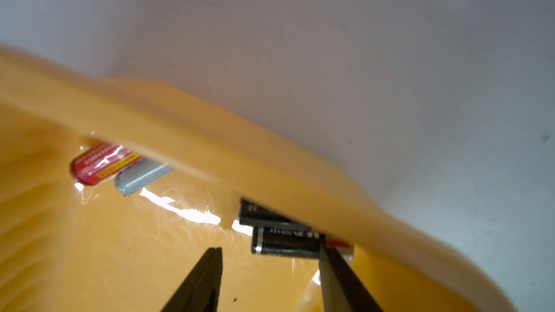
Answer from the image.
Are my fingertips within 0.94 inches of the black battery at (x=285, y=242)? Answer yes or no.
Yes.

